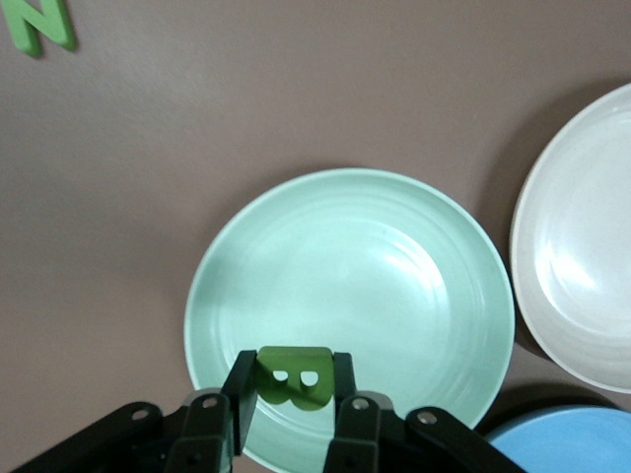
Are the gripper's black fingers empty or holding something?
They are holding a green piece with two holes in it.
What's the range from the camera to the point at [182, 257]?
241 mm
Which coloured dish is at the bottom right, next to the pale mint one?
A blue dish is next to the pale mint one at the bottom right.
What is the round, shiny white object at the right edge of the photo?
It is a white plate.
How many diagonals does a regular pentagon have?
Five
